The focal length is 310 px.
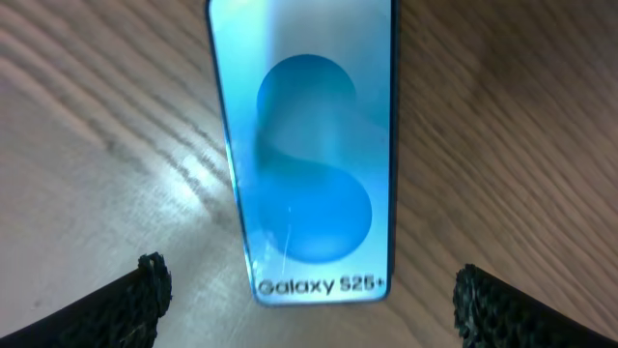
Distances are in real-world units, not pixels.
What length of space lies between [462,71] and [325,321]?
156 mm

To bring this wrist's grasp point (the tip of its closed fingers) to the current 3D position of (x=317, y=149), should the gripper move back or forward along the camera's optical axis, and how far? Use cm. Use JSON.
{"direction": "forward", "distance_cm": 4.7}

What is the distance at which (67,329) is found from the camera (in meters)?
0.07

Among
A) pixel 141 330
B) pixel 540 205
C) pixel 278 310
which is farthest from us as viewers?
pixel 278 310

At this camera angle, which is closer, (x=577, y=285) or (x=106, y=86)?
(x=106, y=86)

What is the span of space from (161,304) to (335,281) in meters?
0.09

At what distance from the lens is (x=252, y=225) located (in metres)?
0.16

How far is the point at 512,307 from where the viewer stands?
0.07m

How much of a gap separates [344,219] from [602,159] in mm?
132

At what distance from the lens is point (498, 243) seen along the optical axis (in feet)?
0.56

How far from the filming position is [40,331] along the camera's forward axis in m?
0.06

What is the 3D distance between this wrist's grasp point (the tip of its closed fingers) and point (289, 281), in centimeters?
7.9

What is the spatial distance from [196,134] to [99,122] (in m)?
0.05

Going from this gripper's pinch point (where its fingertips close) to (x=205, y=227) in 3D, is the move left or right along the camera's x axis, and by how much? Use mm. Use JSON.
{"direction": "left", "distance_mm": 56}

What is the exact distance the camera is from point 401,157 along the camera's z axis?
0.505 ft

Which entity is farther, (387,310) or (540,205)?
(387,310)

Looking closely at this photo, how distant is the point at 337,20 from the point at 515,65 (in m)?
0.08

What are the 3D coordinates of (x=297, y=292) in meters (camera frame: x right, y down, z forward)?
(-0.007, 0.065, 0.172)

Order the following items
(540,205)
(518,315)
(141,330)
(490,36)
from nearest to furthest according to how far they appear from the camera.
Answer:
(518,315) → (141,330) → (490,36) → (540,205)

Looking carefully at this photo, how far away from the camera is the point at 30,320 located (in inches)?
7.42

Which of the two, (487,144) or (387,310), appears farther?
(387,310)

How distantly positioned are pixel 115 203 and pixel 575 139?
0.23 meters

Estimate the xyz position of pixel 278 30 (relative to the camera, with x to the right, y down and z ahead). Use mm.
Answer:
(-13, -58, 125)

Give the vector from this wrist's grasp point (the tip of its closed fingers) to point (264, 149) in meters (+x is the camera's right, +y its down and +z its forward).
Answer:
(-0.020, -0.045, 0.047)

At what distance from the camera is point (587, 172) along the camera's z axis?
157mm

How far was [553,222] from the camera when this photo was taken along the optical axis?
167 mm

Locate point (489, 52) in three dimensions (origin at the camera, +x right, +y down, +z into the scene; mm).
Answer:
(79, -54, 138)
